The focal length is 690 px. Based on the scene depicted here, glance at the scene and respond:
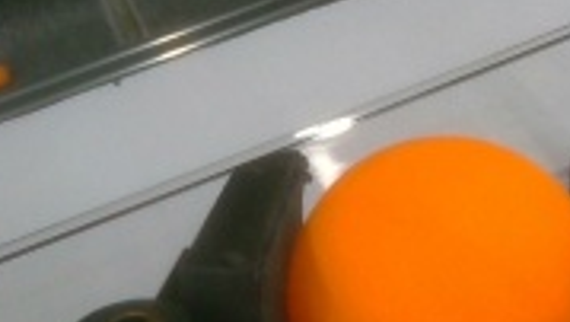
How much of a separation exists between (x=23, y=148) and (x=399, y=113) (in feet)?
0.47

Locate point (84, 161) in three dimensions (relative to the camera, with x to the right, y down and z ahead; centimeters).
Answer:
(-7.3, 0.0, 26.8)

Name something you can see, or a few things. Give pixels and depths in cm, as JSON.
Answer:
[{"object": "orange ball", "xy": [447, 291], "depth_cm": 7.3}]

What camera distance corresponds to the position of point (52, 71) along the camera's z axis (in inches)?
48.37

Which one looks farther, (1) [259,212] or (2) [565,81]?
(2) [565,81]

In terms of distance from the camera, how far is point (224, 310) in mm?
71

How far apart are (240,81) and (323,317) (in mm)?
212

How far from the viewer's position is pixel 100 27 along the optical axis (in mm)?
1283

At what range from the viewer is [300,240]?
0.09 meters

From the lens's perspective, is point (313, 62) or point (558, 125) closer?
point (558, 125)

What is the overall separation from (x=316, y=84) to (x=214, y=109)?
42 millimetres

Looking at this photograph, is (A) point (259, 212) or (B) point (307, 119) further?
(B) point (307, 119)

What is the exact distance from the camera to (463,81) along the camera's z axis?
0.27 meters

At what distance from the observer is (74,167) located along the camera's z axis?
267mm

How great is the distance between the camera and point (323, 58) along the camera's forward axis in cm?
28.9

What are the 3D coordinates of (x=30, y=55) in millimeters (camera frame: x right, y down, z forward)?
(-432, -181, 1252)

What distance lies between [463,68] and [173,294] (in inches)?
8.83

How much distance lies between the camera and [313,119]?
27.1cm
